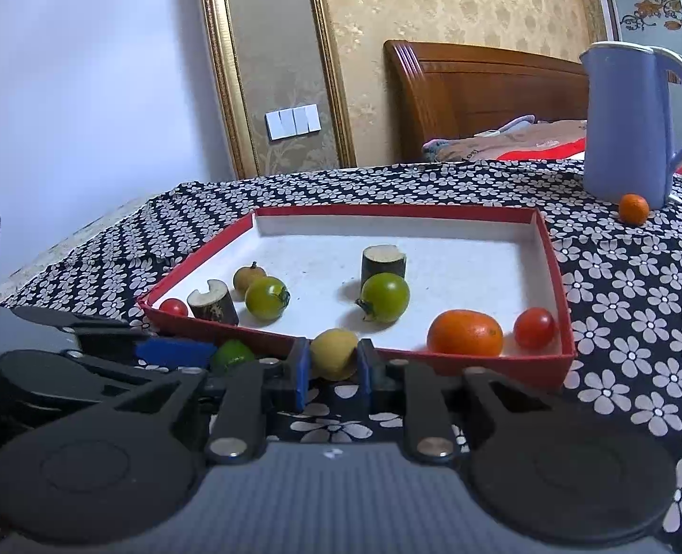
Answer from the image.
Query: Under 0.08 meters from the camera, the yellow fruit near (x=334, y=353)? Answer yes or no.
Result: no
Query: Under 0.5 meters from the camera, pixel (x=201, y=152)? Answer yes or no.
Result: no
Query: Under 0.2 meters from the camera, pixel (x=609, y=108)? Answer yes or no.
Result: no
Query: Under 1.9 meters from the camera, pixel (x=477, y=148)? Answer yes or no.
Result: yes
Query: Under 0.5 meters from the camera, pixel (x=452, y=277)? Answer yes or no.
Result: yes
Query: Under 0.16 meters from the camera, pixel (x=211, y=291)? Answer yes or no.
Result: no
